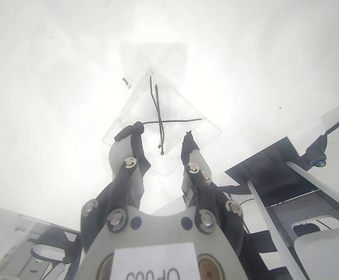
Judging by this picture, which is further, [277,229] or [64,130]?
[277,229]

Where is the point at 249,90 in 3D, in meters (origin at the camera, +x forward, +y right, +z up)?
(0.136, 0.099, 0.056)

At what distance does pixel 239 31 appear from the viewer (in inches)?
4.30

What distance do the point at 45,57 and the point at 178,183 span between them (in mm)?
257

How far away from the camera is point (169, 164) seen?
0.672ft

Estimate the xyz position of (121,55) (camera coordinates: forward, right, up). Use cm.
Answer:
(12.2, -4.3, 8.7)

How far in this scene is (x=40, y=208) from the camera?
11.96 inches

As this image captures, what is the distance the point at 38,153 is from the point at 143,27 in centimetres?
25.1

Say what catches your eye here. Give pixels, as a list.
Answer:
- clear plate [185,111]

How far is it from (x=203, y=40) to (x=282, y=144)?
0.670 m

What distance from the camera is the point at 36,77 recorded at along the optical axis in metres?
0.137

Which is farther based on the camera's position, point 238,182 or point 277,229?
point 238,182

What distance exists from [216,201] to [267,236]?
1248 mm

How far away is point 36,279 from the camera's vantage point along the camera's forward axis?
6.456ft

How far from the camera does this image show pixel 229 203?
0.073m

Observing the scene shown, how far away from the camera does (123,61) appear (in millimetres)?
125

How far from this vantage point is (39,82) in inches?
5.51

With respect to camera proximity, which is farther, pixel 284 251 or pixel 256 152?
pixel 284 251
